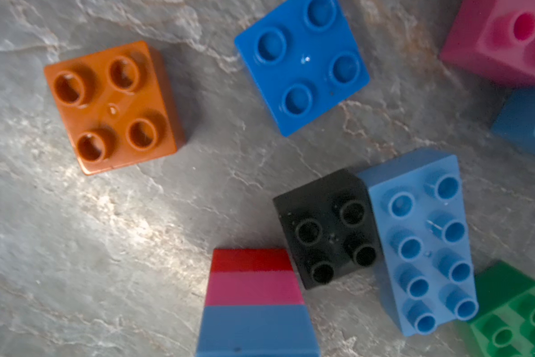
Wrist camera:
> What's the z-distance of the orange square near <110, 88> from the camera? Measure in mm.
90
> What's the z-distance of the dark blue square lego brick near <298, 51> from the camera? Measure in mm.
91
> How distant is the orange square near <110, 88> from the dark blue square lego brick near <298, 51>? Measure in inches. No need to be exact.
2
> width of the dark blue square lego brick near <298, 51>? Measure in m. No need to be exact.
0.03
